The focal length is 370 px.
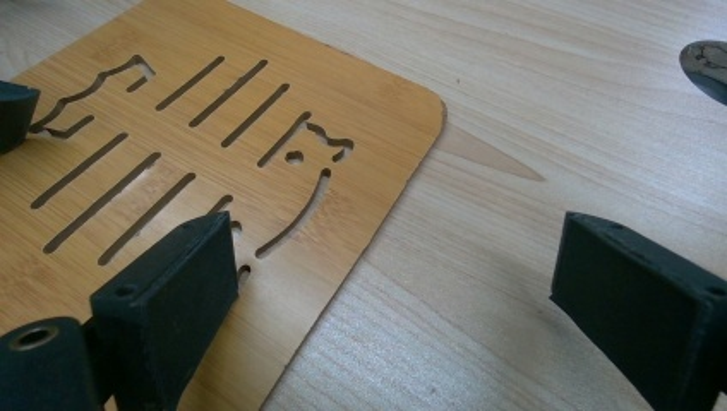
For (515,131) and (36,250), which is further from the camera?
(515,131)

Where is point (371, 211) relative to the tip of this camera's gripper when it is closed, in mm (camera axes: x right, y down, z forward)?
(-6, -7, 2)

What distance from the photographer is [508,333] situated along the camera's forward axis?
100 mm

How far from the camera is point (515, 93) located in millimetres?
149

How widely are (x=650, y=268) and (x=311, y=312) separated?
0.244 feet

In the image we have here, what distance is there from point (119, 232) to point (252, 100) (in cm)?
6.2

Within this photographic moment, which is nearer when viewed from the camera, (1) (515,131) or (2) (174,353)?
(2) (174,353)

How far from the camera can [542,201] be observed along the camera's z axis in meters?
0.123

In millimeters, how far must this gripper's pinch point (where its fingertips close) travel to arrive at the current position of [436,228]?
14

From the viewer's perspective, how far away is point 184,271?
0.216 ft

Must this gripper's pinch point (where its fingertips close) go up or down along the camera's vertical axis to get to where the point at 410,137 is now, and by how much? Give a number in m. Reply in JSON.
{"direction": "up", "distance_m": 0.032}

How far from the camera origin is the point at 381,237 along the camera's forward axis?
0.369 ft

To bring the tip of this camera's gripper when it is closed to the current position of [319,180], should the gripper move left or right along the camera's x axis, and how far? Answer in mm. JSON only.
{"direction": "left", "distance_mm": 23}

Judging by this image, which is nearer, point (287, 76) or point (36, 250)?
point (36, 250)

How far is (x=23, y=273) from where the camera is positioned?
0.097 metres

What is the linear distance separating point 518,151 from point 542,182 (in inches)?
0.56

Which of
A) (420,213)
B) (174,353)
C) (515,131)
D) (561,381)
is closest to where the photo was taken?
(174,353)

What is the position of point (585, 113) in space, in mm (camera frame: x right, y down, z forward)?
(88, -36, 145)

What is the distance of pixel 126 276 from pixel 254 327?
0.136 ft

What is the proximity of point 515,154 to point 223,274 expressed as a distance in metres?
0.105

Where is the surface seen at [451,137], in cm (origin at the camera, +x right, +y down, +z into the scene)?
(3.3, -2.5, 13.4)

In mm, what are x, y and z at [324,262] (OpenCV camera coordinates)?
(-10, 16, 106)

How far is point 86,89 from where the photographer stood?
0.435 feet

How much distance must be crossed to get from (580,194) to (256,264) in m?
0.108

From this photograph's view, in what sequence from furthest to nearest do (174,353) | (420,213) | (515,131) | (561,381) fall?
(515,131)
(420,213)
(561,381)
(174,353)

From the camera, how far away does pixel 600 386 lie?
9.5 cm

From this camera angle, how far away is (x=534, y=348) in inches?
3.87
